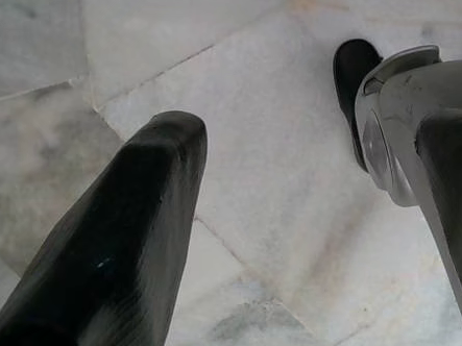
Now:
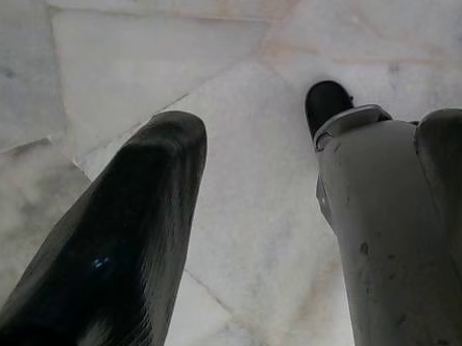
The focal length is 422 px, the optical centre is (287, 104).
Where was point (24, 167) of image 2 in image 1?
[44, 110]
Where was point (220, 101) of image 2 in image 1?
[246, 54]
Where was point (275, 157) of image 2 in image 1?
[299, 115]
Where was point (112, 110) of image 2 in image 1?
[135, 57]
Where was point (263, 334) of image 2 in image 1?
[275, 288]
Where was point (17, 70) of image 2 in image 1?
[39, 10]
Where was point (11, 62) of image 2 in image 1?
[34, 1]
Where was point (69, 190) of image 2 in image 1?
[88, 135]
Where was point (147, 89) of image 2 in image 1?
[172, 37]
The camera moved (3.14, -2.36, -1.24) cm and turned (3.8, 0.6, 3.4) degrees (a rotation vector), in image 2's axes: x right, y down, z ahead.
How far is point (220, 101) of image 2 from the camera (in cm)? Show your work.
Same point in image 1: (246, 54)
Lens distortion: small
Corrected for the turn = (246, 54) rotated by (-3.8, -0.6, -3.4) degrees = (240, 85)
Disparity in x = 240 - 220 = 20 px
Pixels from centre = 240 - 287 = -47 px
Depth = (focal length * move right - pixels from centre * move ahead) / disparity = (422 * 3.14 - (-47) * (-1.24)) / 20 = (1325.08 - 58.28) / 20 = 1266.8 / 20 = 63.3 cm
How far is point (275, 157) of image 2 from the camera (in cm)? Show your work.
Same point in image 1: (299, 115)
Lens distortion: small
Corrected for the turn = (299, 115) rotated by (-3.8, -0.6, -3.4) degrees = (296, 142)
Disparity in x = 296 - 275 = 21 px
Pixels from centre = 296 - 287 = 9 px
Depth = (focal length * move right - pixels from centre * move ahead) / disparity = (422 * 3.14 - 9 * (-1.24)) / 21 = (1325.08 - (-11.16)) / 21 = 1336.24 / 21 = 63.6 cm
